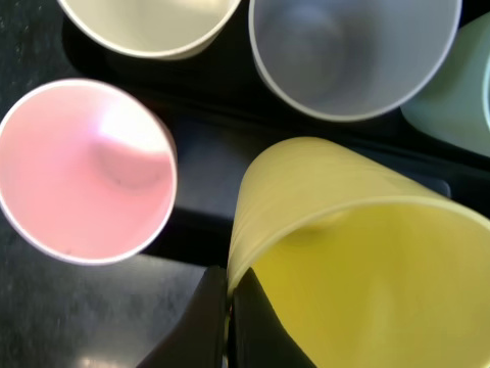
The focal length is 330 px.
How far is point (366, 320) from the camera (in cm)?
11.9
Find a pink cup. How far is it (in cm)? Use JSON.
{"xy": [86, 170], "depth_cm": 20.1}
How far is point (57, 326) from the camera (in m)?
0.243
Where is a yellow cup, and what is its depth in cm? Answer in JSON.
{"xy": [389, 270], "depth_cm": 12.6}
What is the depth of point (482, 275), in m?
0.093
